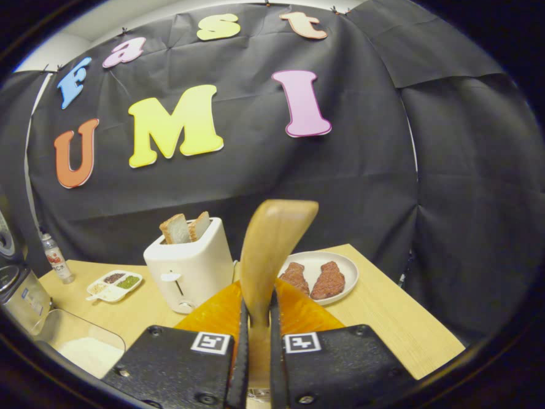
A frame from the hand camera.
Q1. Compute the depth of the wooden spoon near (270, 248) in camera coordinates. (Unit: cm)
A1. 8.7 centimeters

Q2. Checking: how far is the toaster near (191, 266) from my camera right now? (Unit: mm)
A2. 282 millimeters

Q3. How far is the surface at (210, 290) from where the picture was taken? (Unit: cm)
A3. 30.3 centimeters

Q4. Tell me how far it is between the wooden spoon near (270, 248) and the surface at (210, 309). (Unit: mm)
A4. 57 millimeters

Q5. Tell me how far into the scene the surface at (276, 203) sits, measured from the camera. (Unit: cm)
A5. 8.7 centimeters

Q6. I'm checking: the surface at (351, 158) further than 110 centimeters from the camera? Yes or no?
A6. no

